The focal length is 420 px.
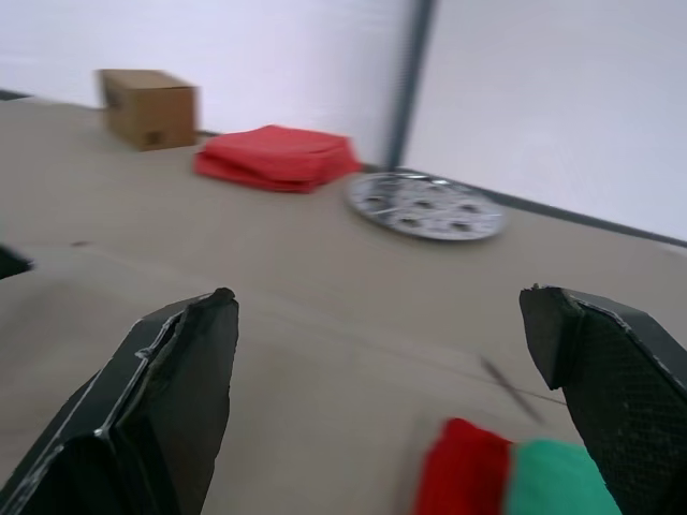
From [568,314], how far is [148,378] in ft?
0.249

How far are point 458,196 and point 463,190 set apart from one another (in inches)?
1.34

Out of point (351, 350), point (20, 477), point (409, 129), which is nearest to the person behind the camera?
point (20, 477)

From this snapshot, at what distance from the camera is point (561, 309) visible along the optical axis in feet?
0.270

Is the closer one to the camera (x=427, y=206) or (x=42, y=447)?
(x=42, y=447)

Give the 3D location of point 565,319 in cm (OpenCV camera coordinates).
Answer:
(4.4, 1.2, 8.2)

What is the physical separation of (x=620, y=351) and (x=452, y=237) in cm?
43.8

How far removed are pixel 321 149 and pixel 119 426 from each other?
0.599m

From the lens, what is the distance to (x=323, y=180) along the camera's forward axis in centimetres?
61.8

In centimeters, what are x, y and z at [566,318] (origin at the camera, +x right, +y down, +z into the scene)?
(4.4, 1.2, 8.1)

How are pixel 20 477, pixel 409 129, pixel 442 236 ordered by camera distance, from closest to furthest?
pixel 20 477
pixel 442 236
pixel 409 129

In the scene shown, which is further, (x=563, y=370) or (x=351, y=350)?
(x=351, y=350)

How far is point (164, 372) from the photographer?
6.5cm

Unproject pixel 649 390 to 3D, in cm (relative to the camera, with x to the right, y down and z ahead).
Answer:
(4.7, 2.1, 6.3)

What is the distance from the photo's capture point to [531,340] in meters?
0.097

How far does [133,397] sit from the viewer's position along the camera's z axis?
0.198 ft

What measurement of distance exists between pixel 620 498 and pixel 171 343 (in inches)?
3.16

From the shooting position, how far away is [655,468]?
6.2 cm

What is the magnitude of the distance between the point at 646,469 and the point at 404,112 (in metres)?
0.817

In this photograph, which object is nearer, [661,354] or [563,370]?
[661,354]

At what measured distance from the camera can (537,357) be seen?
94mm

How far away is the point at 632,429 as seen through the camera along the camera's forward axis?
67 millimetres

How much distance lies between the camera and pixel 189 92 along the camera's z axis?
2.160 feet
